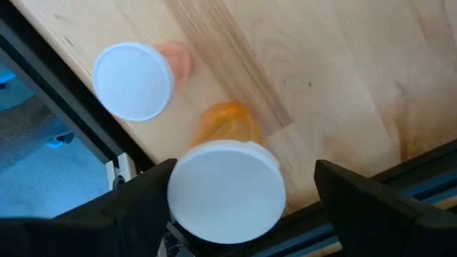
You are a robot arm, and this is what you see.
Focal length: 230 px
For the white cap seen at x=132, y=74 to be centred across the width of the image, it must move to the right.
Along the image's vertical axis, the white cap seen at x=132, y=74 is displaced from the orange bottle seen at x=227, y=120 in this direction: up.
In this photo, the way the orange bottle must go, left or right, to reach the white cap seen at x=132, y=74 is left.
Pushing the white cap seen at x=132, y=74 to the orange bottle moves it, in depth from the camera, farther
